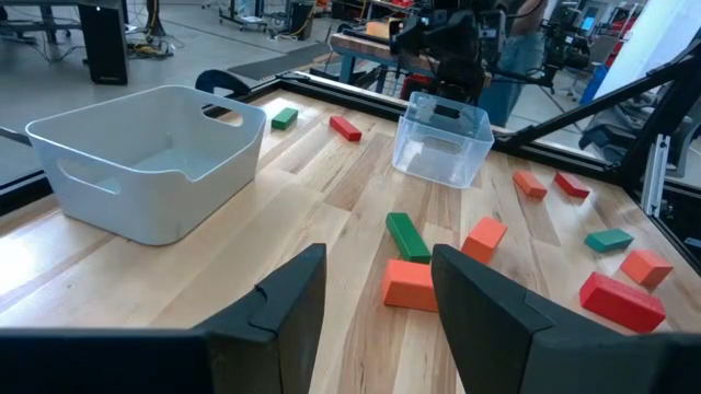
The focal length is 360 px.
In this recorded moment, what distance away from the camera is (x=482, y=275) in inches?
3.29

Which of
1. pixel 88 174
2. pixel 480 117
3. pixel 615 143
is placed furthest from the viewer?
pixel 615 143

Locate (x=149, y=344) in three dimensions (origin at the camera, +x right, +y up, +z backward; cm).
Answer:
(-2.0, -1.4, -3.4)

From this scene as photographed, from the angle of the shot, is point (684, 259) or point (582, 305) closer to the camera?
point (582, 305)

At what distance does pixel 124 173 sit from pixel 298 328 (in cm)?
25.9

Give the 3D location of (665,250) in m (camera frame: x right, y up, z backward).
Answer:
(0.444, -0.071, -0.498)

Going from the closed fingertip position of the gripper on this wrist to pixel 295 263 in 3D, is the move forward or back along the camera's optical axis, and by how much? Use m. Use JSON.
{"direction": "back", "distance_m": 0.021}

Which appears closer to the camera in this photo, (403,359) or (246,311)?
(246,311)

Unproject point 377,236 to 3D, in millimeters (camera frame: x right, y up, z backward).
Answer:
(27, -40, -393)

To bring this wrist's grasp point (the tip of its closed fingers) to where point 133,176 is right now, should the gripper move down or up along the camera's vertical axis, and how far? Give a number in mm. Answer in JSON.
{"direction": "up", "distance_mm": 37}

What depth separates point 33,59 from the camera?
2705 mm

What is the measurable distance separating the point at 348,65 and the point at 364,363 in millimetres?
1700

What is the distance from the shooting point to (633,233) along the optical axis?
1.714 ft

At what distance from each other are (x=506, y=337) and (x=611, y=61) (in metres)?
4.729

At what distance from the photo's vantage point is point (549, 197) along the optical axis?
57.5 cm

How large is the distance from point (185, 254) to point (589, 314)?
39.4cm

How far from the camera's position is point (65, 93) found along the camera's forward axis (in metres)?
2.331

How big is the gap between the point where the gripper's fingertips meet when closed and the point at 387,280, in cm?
20.9

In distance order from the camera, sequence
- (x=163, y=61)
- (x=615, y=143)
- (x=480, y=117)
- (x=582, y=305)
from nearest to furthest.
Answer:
(x=582, y=305) < (x=480, y=117) < (x=615, y=143) < (x=163, y=61)

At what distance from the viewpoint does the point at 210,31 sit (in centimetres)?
423.2

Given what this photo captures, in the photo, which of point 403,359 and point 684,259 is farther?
point 684,259

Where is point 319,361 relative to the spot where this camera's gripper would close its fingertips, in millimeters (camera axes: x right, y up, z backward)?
(-34, -97, -144)

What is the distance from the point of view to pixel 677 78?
0.590 metres

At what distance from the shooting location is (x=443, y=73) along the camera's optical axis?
0.684 meters

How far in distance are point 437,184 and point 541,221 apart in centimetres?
15.4

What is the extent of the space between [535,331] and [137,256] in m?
0.323

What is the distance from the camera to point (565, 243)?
46.0 centimetres
